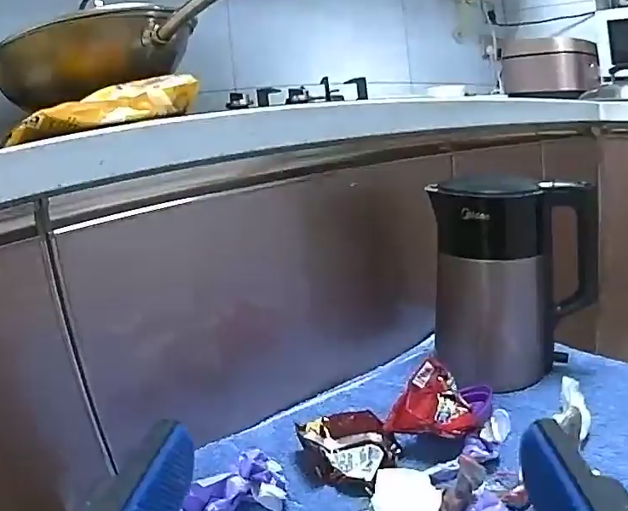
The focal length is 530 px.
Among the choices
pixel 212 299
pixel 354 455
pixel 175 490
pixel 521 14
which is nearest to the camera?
pixel 175 490

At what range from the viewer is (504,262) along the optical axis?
55.1 centimetres

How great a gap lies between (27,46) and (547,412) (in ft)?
2.542

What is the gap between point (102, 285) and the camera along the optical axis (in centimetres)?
46.5

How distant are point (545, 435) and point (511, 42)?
1.653m

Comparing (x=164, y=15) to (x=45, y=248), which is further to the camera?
(x=164, y=15)

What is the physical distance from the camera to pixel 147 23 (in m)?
0.622

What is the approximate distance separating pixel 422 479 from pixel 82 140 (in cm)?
40.8

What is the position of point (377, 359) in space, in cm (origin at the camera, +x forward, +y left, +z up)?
(70.0, -8.5, -14.1)

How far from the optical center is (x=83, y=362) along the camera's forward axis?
45.9 cm

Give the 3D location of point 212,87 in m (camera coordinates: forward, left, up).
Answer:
(1.124, 0.232, 0.378)

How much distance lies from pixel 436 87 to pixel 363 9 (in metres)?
0.342

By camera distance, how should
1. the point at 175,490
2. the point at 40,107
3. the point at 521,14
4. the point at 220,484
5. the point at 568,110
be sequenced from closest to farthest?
the point at 175,490
the point at 220,484
the point at 40,107
the point at 568,110
the point at 521,14

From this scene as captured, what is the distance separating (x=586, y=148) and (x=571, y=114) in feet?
0.417

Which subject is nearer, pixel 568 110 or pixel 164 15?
pixel 164 15

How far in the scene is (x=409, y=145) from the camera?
69.7 centimetres

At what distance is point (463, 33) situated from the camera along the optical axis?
5.319 feet

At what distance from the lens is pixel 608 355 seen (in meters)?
1.201

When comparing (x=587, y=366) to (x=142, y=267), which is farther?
(x=587, y=366)

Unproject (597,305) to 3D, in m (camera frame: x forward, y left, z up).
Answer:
(1.197, -0.725, -0.124)

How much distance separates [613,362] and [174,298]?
21.34 inches

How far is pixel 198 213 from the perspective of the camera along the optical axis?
0.519m

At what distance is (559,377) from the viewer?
582 millimetres
